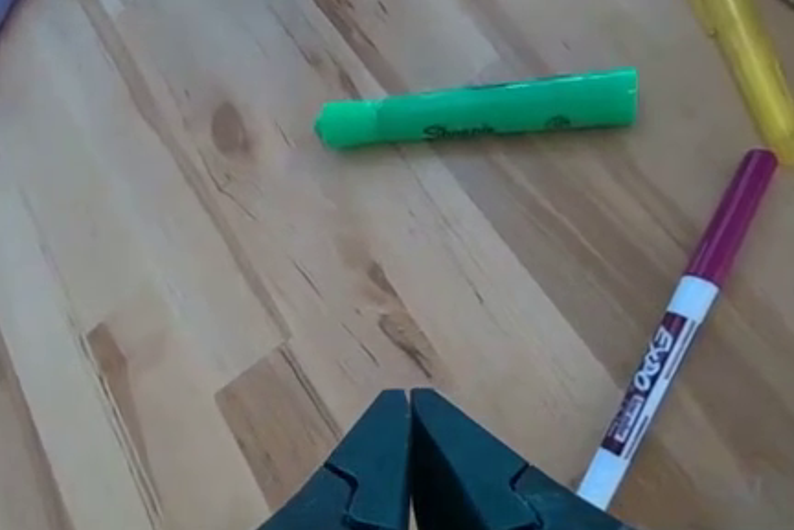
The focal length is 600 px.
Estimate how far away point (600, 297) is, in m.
0.208
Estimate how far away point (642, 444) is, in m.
0.195
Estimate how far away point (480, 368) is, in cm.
21.7
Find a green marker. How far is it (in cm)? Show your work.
Position in the image: (572, 100)
Opposite edges: (317, 132), (636, 95)
Apparent size = √((636 − 317)² + (132 − 95)²) = 321 px
Actual size ≈ 11.9 cm
Depth = focal length × actual size ÷ apparent size = 600 × 11.9 ÷ 321 = 22.2 cm
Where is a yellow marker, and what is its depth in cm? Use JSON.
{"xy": [736, 32], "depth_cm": 20.1}
